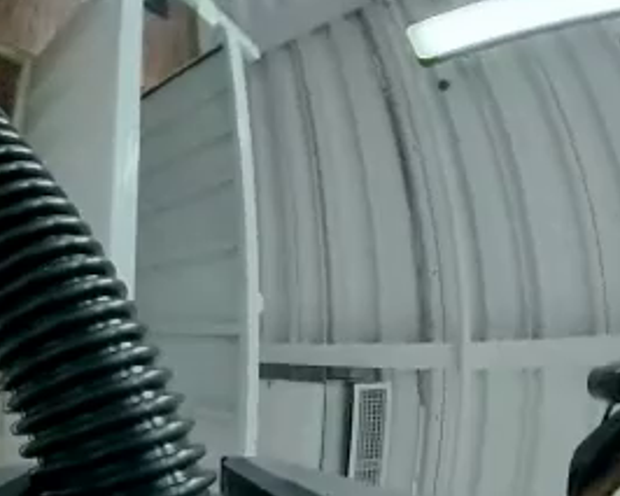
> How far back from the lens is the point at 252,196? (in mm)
Estimated at 1018 mm.
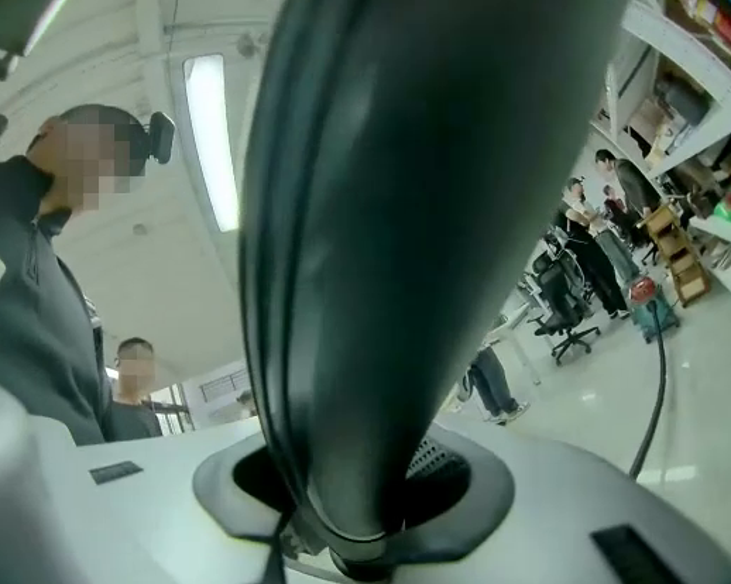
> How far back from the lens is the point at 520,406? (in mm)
Estimated at 1711 mm.
